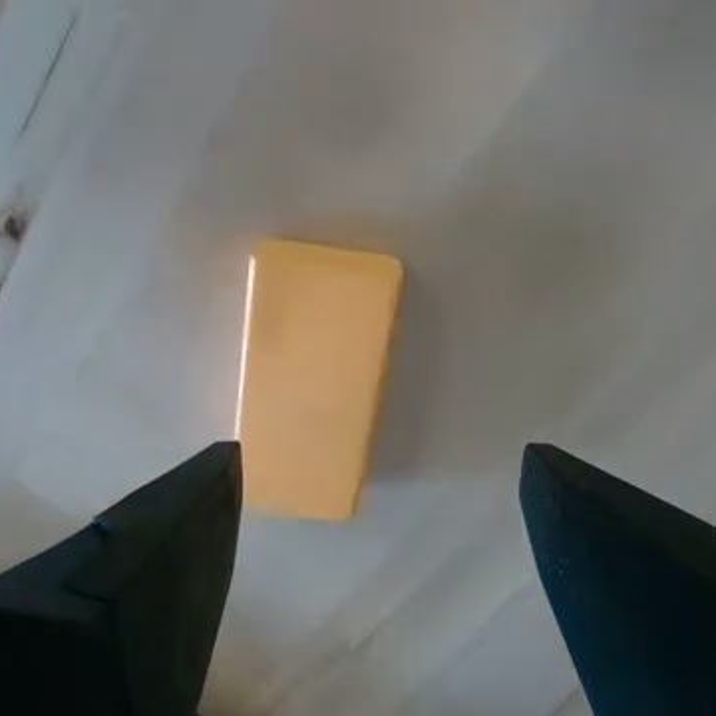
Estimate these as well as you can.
Input: Measure the gap from the fingertips to the orange block at pixel x=323, y=291. Report lengths in inches. Return JSON.
Output: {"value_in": 1.5}
